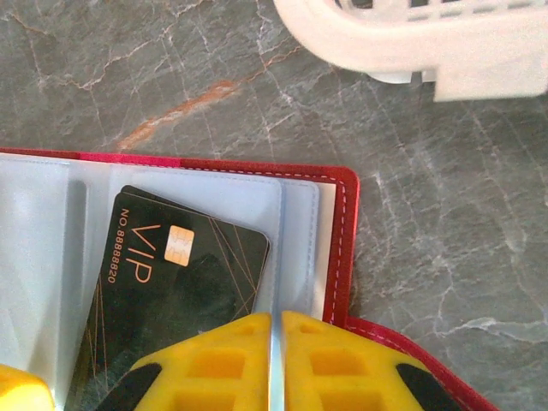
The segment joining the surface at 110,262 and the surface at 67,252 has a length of 21 mm.
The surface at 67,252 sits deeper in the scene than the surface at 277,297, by 23 mm.
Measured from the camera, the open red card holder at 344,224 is 92 mm away.
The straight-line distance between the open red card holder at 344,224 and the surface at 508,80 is 52 mm.
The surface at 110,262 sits 108 mm from the camera.
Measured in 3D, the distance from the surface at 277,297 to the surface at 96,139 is 91 mm.
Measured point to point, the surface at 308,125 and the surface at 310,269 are 42 mm apart.
